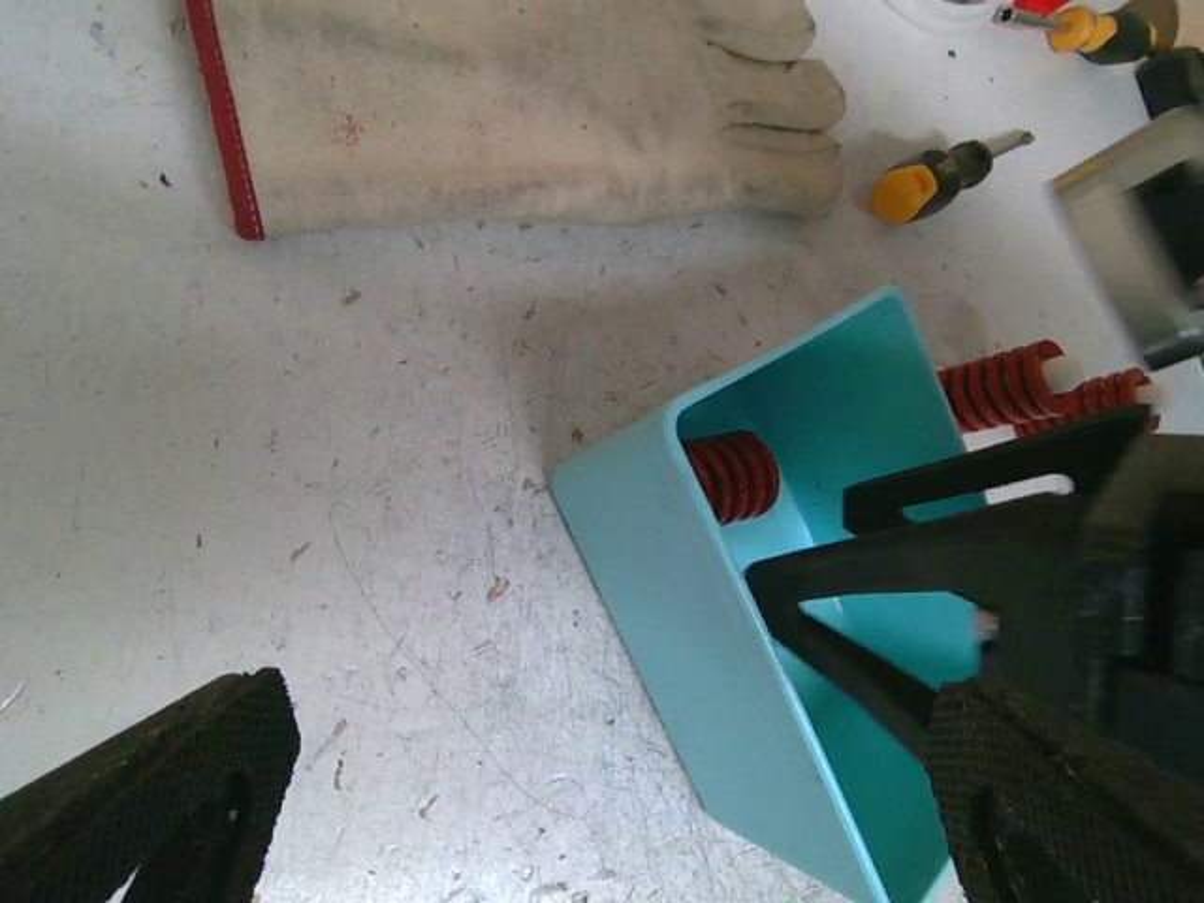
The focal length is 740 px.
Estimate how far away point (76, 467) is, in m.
0.162
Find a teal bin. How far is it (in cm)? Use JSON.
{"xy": [792, 766], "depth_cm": 17.5}
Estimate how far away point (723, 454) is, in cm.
23.6
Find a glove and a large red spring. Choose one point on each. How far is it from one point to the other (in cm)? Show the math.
Glove: pixel (365, 111), depth ~ 19.6 cm
Large red spring: pixel (734, 465), depth ~ 23.5 cm
Difference across the image ~ 14.2 cm
Depth difference = 23.5 - 19.6 = 3.9 cm
Distance = sqrt(difference across the image**2 + depth difference**2) = sqrt(14.2**2 + 3.9**2) = 14.7 cm
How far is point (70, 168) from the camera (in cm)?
17.1
